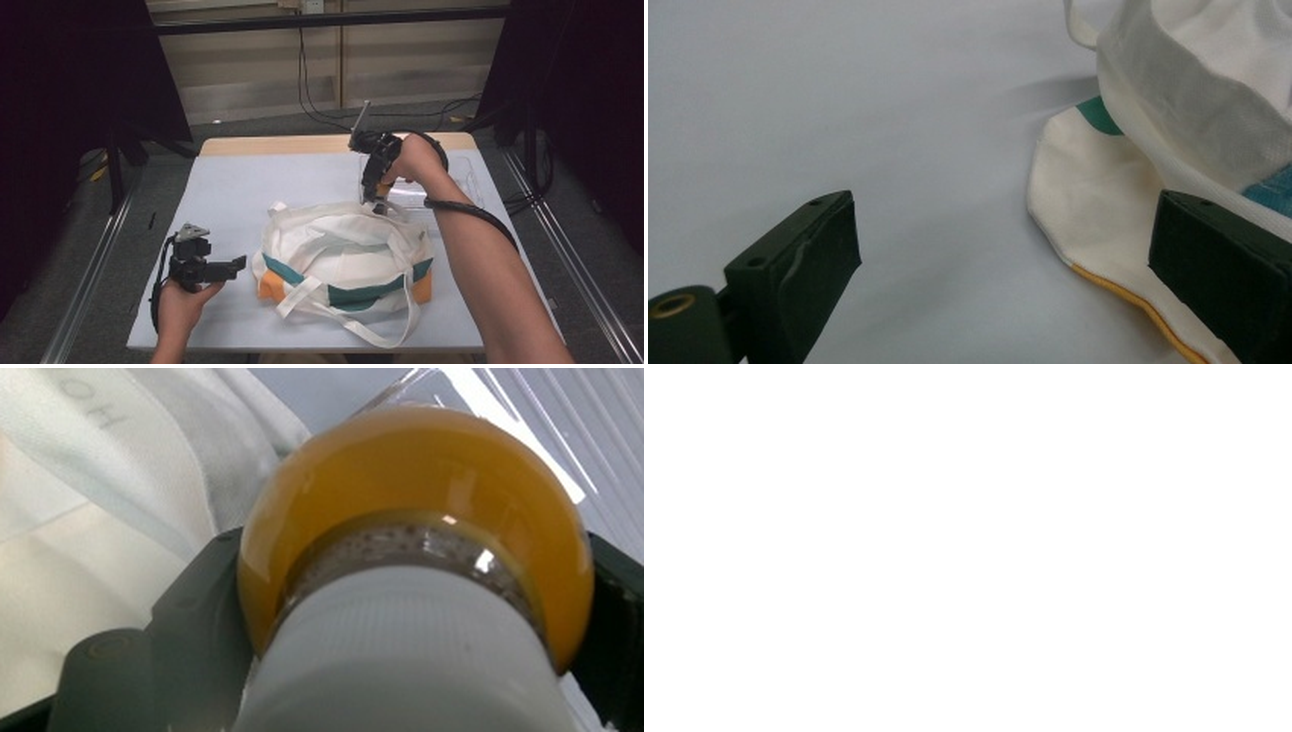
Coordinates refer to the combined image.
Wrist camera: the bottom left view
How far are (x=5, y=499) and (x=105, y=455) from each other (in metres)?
0.138

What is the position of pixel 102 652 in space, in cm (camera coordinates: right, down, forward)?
(-3.2, 1.5, 7.0)

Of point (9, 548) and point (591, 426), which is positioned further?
point (9, 548)

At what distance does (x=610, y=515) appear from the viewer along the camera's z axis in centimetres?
18.7

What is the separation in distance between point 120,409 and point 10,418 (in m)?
0.032

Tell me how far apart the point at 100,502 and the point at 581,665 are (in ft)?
0.501

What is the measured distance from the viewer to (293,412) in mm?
195

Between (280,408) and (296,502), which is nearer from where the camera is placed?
(296,502)

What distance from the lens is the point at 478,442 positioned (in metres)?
0.074

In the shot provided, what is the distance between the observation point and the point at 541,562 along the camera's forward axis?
7.4cm

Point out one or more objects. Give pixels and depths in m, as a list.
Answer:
- bottle (419, 620): 0.054 m

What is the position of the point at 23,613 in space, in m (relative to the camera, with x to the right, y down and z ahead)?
(-0.150, 0.032, 0.240)

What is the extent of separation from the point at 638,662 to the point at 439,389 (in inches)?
5.54

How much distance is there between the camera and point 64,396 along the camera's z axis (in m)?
0.129

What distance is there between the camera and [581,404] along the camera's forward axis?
174mm

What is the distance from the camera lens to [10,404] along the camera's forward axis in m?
0.132

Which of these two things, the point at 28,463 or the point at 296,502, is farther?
the point at 28,463

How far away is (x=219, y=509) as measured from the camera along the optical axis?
0.365 ft
